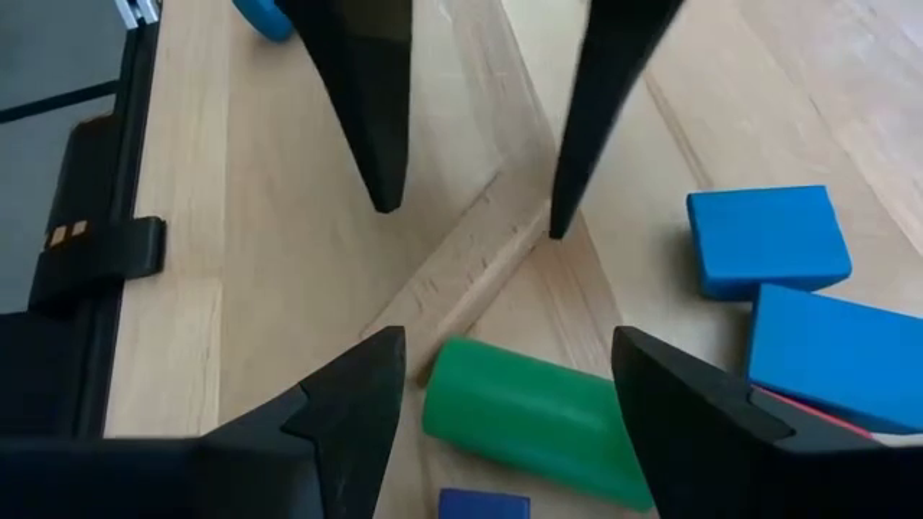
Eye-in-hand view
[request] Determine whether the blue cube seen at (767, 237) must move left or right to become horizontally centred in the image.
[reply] Left.
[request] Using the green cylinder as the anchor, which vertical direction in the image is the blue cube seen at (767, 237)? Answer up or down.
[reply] Up.
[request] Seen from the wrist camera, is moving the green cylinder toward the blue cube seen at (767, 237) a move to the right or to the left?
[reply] Right.
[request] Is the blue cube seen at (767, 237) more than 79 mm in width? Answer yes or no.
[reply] No.
